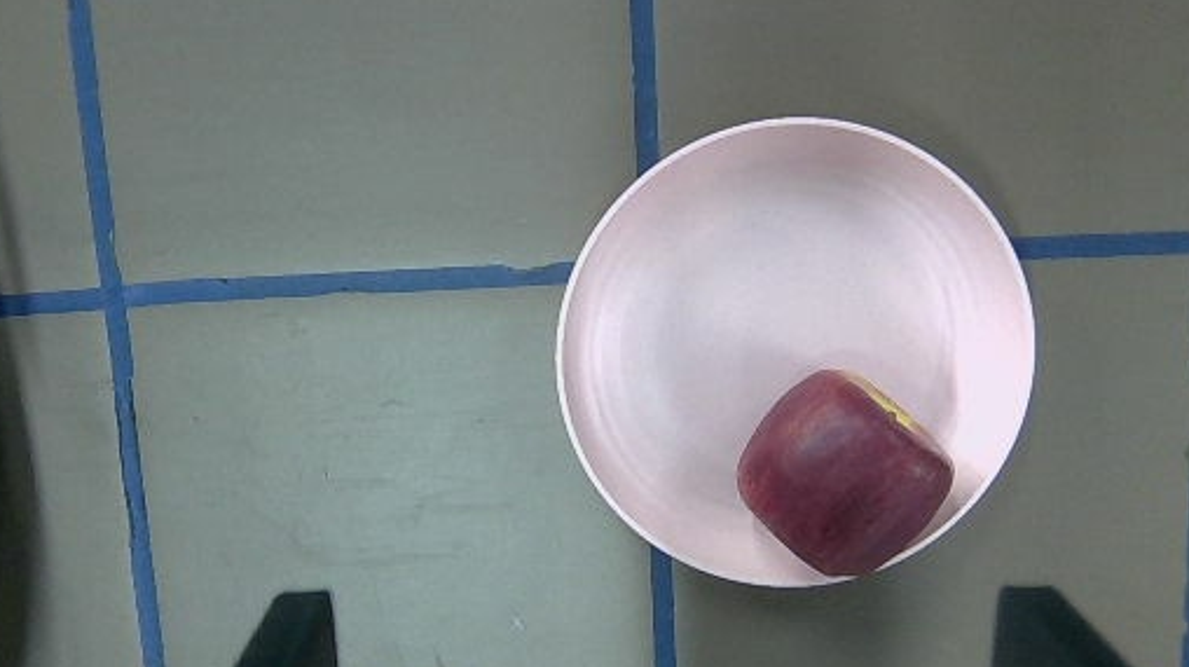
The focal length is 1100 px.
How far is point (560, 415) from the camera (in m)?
0.484
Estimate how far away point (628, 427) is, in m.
0.472
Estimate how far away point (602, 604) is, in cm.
49.8
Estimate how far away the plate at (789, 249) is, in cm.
44.6
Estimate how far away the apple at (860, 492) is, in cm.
41.2
